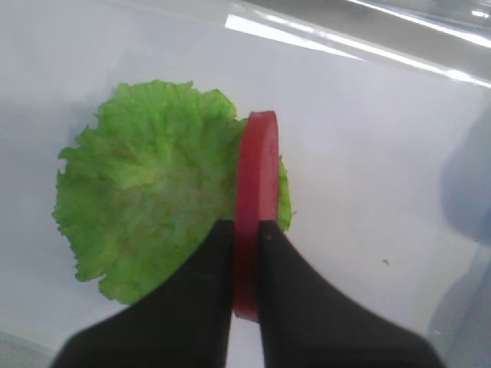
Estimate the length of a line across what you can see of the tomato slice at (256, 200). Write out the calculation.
Physical size ≈ 7.0 cm
Edge pixels: (251, 320), (261, 112)
Size in pixels = √((261 - 251)² + (320 - 112)²) = 208 px
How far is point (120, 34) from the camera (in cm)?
20.3
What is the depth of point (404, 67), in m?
0.193
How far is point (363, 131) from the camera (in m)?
0.199
